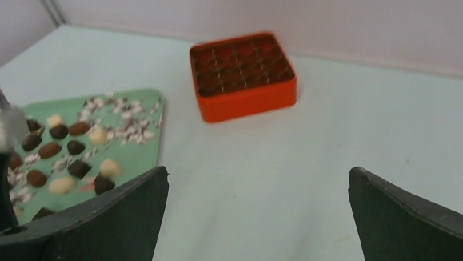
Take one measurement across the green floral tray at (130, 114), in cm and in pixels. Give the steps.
Real size ~ 23.6 cm
Edge pixels: (22, 164), (158, 146)
Size in pixels = sqrt((158 - 22)**2 + (164 - 146)**2) = 137 px
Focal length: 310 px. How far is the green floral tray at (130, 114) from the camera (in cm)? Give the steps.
Depth = focal length * real size / size in pixels = 310 * 23.6 / 137 = 53.4 cm
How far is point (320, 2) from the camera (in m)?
0.61
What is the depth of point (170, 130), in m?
0.56
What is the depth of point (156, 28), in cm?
80.9
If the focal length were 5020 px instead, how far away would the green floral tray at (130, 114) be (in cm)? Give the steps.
Depth = focal length * real size / size in pixels = 5020 * 23.6 / 137 = 864.8 cm
